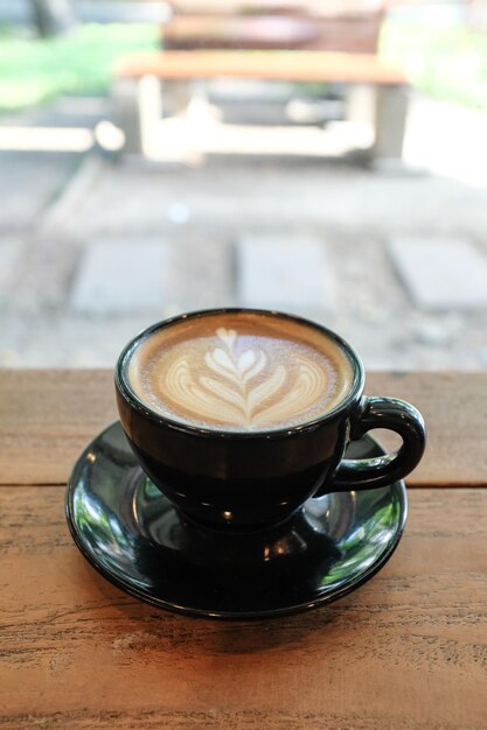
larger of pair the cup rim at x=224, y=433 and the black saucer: black saucer
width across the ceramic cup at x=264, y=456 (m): 0.087
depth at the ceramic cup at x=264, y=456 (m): 0.424
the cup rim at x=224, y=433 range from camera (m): 0.421
